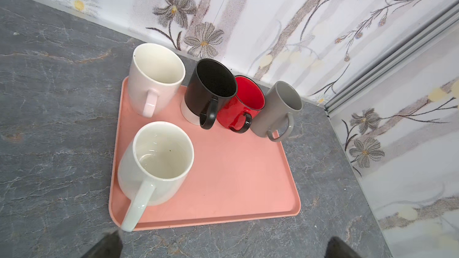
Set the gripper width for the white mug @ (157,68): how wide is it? 7.6 cm
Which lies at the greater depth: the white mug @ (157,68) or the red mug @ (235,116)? the red mug
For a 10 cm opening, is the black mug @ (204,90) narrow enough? yes
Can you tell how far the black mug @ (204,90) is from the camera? 35.0 cm
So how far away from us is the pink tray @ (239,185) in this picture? 41.0 cm
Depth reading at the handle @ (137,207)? 23.2 cm
